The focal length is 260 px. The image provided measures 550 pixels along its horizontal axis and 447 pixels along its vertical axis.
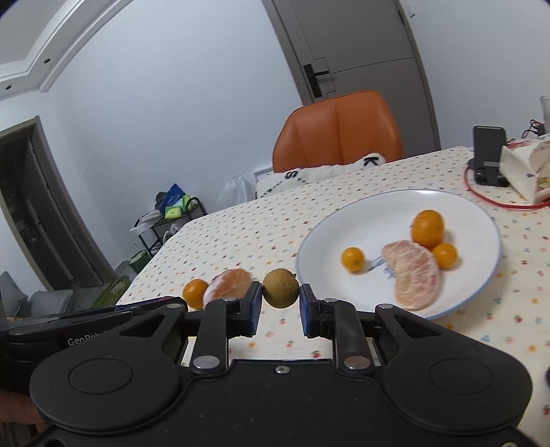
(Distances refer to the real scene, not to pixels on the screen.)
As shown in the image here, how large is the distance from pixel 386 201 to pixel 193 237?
406 millimetres

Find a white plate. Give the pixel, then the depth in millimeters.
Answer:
(481, 220), 205 millimeters

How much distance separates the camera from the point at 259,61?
147.1cm

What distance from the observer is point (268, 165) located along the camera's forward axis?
1837mm

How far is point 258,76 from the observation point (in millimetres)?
1526

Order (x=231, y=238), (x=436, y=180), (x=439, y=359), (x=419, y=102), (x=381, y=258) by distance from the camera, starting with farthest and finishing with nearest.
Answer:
(x=419, y=102) → (x=231, y=238) → (x=436, y=180) → (x=381, y=258) → (x=439, y=359)

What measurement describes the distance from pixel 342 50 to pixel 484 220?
5.375 feet

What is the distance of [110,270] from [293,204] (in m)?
2.703

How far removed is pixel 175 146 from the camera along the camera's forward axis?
6.034 feet

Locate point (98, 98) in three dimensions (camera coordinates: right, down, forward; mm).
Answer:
(-1688, -1167, 1666)

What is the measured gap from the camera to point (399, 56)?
51.36 inches

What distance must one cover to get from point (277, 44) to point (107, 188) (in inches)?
80.26

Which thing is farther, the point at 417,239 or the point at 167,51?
the point at 167,51

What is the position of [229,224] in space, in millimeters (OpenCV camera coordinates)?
(-112, -6, 529)

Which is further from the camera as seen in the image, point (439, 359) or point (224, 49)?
point (224, 49)

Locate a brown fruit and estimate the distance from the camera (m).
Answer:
(280,288), 0.134 m

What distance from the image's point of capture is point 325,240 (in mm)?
298

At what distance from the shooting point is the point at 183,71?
153.9 cm

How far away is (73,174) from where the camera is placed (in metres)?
2.048
